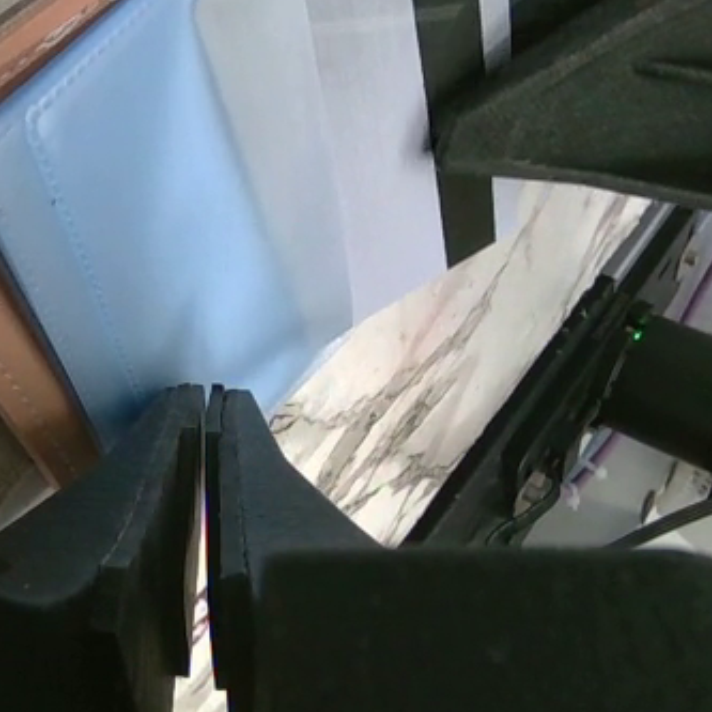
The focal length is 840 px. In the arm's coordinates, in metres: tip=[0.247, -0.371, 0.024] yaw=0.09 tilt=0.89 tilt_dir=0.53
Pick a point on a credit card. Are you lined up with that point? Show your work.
Credit card: pixel (375, 99)
Going straight down, the gripper lands at: (204, 407)
Gap right in the image ≈ 0.038 m
Gap up in the image ≈ 0.048 m
Image right, in the arm's axes = (cos(yaw), sin(yaw)) = (cos(0.09), sin(0.09)) = (0.996, 0.090)
Image up, in the arm's axes = (-sin(yaw), cos(yaw)) = (-0.090, 0.996)
Move = gap right · image right + gap up · image up = 0.038 · (0.996, 0.090) + 0.048 · (-0.090, 0.996) = (0.034, 0.051) m
Target = tip + move = (0.247, -0.371) + (0.034, 0.051) = (0.281, -0.320) m
Length of the move = √(0.034² + 0.051²) = 0.061 m
Lined up (within 0.02 m)? 0.061 ≥ 0.02, so no
